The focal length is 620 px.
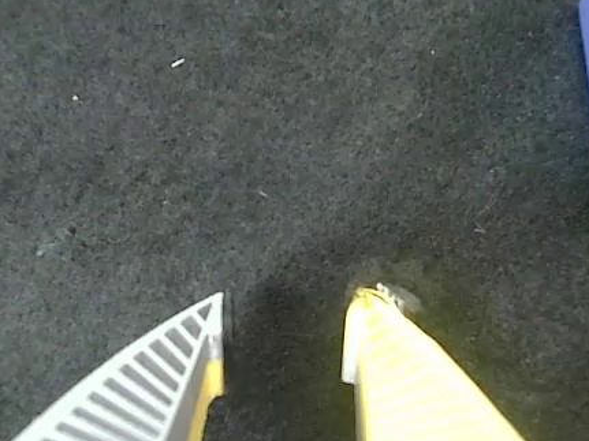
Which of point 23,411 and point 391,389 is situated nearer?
point 391,389

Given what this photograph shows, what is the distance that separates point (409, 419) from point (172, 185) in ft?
0.23

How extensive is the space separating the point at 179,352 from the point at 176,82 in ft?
0.20

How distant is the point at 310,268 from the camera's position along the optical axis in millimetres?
135

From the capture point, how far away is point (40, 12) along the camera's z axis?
0.14m

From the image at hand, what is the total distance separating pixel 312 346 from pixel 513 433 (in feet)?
0.17

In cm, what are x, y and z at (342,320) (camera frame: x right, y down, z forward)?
(1.0, 2.2, 13.5)

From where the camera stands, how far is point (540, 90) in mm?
136

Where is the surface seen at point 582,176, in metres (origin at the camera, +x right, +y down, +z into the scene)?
(0.061, -0.009, 0.136)

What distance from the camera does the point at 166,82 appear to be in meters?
0.14

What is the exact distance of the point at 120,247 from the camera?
5.33 inches

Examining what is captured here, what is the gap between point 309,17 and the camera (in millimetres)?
136

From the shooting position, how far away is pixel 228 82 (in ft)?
0.45

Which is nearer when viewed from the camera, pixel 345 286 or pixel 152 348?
pixel 152 348

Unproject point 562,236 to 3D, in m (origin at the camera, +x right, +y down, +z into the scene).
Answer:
(0.057, 0.003, 0.136)

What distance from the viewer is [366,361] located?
0.11 meters

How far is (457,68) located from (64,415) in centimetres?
10.3

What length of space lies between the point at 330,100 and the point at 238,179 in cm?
2.6

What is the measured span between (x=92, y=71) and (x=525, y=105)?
0.310ft

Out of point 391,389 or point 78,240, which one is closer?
point 391,389

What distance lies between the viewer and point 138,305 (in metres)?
0.14
